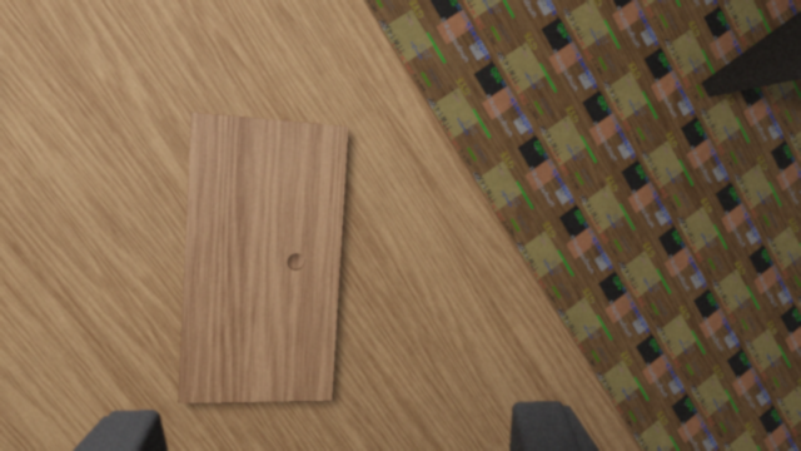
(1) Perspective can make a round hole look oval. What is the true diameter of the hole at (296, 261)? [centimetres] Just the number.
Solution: 1.3
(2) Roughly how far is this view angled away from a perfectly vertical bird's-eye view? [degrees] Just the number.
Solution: 14
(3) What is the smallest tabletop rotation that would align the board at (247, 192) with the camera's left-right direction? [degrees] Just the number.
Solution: 86
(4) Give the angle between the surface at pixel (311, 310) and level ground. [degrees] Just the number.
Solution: 0
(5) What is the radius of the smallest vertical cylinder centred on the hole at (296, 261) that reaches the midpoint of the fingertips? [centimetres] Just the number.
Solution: 1.2
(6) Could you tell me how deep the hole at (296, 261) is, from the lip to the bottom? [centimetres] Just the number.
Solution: 0.8
